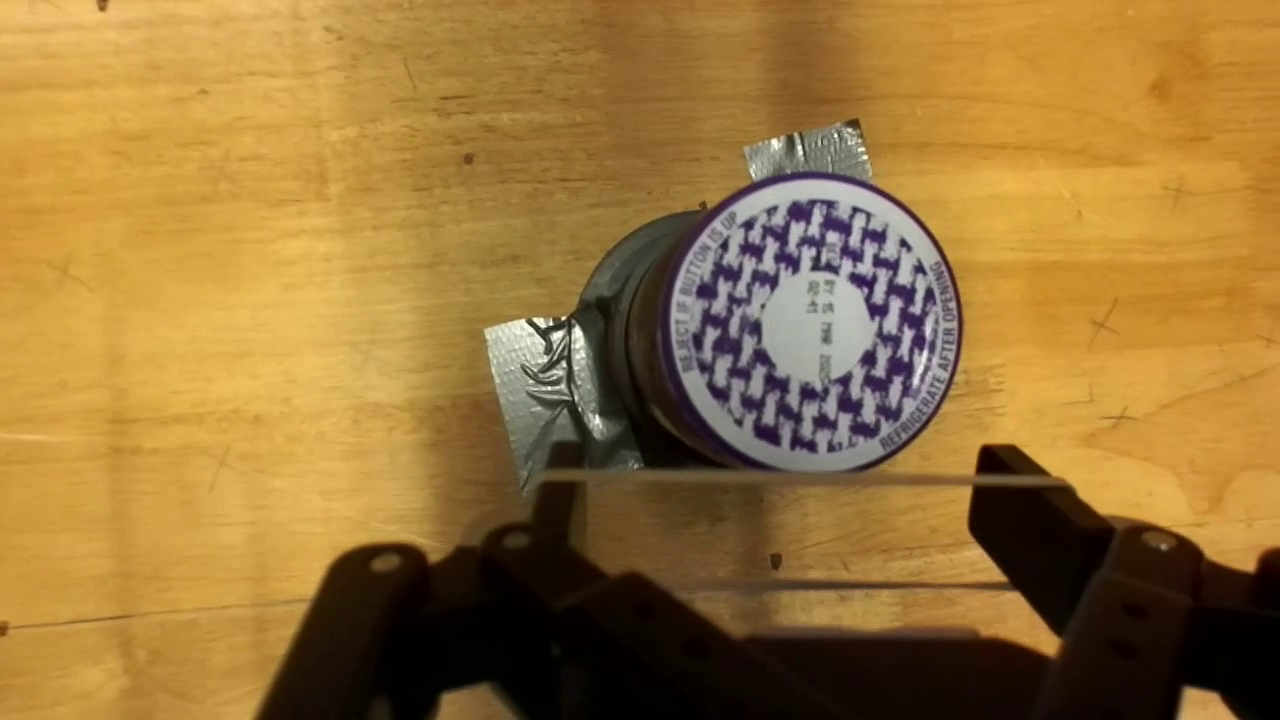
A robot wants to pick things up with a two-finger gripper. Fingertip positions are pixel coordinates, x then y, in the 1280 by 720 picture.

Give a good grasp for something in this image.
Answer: [[756, 153], [794, 501]]

